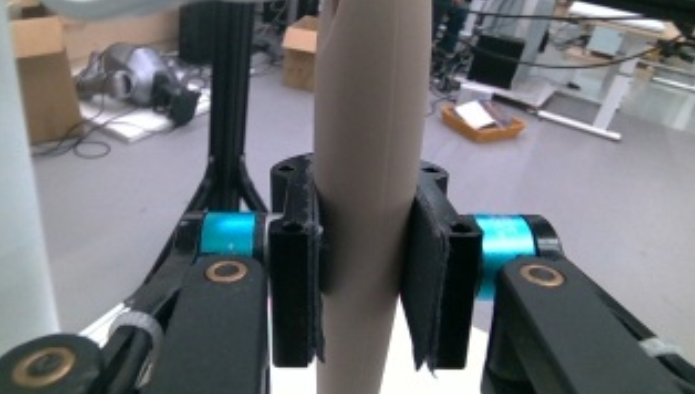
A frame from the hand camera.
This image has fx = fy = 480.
[request] which is deeper the spot at (572, 85) or the spot at (60, 249)
[a] the spot at (572, 85)
[b] the spot at (60, 249)
[reply] a
[request] Tell me how far into the scene the spot at (507, 5) sits, measured from the camera.
[a] 3.47 m
[b] 1.63 m
[reply] a
[request] How much distance separates the camera from the spot at (561, 102)?
[a] 1.87 m
[b] 3.49 m
[reply] b
[request] Looking at this photo, what's the depth of the spot at (410, 268)?
[a] 0.10 m
[b] 0.06 m
[reply] a
